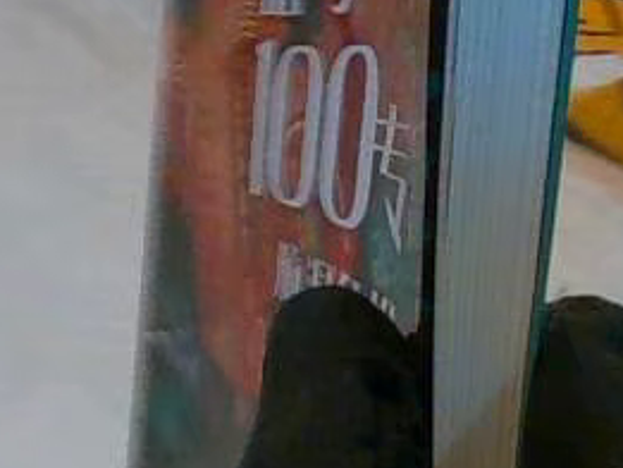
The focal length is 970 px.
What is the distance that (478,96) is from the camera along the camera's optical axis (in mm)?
73

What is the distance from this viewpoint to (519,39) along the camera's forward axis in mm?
73

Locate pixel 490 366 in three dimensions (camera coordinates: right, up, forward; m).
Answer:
(0.014, -0.010, 0.075)

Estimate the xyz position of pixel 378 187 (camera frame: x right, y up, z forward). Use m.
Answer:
(0.007, 0.005, 0.107)

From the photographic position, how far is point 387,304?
0.09 meters

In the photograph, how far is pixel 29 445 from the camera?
1.150 ft

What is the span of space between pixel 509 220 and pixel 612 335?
14 mm

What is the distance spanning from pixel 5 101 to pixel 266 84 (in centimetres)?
43.7

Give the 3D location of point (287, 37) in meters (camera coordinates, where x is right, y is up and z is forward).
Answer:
(-0.003, 0.028, 0.141)

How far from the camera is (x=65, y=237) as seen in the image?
45.0 cm

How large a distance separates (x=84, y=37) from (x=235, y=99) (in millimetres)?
491

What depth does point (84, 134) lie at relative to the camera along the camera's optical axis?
0.53m

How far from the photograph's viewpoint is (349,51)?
0.390ft

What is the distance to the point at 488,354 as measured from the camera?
0.247 feet

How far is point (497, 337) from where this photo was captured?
2.96 inches

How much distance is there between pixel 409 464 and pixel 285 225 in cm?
7.4
